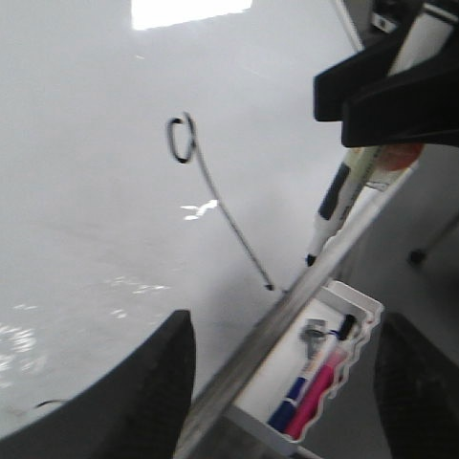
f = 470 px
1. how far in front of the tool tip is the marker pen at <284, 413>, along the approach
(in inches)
10
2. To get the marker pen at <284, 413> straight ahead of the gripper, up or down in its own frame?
down
